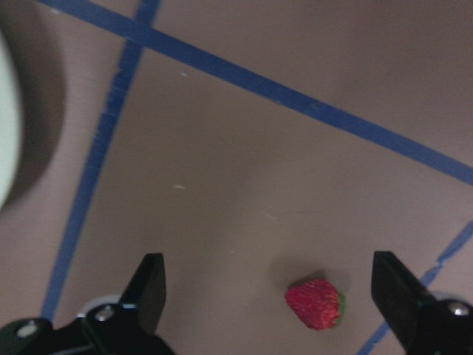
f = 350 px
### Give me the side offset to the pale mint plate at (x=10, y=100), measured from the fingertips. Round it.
12 cm to the left

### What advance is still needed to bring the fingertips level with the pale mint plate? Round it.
2 cm

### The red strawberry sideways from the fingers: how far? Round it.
3 cm to the right

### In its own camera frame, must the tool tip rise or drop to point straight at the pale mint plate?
Up

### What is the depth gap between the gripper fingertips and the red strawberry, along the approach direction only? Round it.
5 cm

